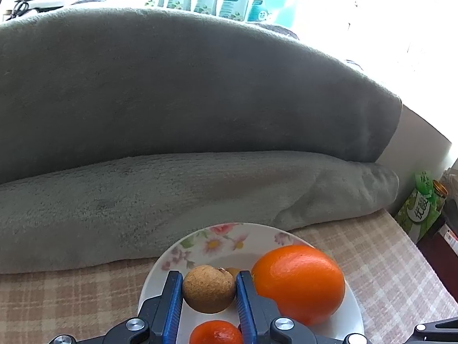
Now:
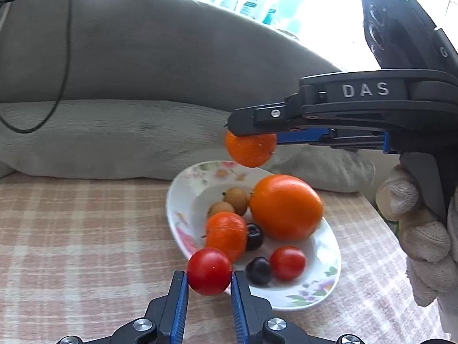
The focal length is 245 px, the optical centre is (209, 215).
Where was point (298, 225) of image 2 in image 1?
[314, 314]
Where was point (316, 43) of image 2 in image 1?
[311, 31]
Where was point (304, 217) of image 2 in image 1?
[321, 303]
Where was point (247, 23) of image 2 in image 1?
[220, 26]
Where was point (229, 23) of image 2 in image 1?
[193, 32]
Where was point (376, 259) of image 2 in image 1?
[405, 298]
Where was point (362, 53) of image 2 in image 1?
[359, 35]
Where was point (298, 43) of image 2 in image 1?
[296, 42]
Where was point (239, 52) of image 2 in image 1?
[215, 71]
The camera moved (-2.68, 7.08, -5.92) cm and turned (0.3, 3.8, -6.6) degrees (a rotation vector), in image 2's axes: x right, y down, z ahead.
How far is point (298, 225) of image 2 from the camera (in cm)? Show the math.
Match in image 1: (314, 314)
Lens distortion: too large to triangulate
Estimated depth ≈ 21.4 cm
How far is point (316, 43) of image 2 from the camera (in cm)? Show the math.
Match in image 1: (311, 31)
Lens distortion: too large to triangulate
Estimated depth ≈ 98.0 cm
